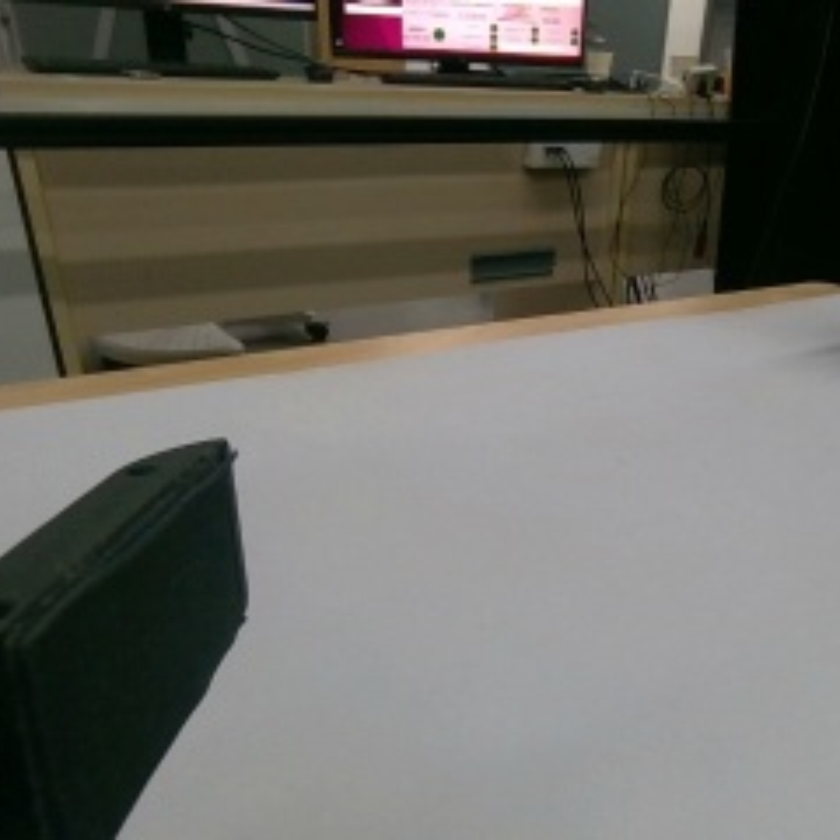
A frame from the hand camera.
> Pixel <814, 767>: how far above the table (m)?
0.000m
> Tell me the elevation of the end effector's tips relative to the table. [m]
0.124m
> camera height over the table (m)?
0.179m
